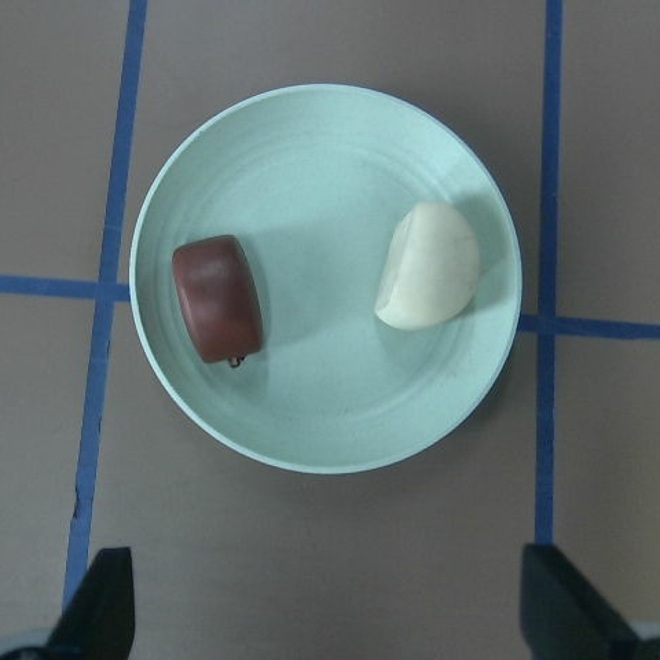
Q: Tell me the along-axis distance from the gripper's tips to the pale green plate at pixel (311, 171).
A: Around 20.2cm to go.
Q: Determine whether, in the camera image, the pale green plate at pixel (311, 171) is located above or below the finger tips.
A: The pale green plate at pixel (311, 171) appears above the finger tips in the camera image.
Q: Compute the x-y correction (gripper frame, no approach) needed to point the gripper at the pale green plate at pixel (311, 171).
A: Move the gripper 0.8cm right and 12.5cm up.
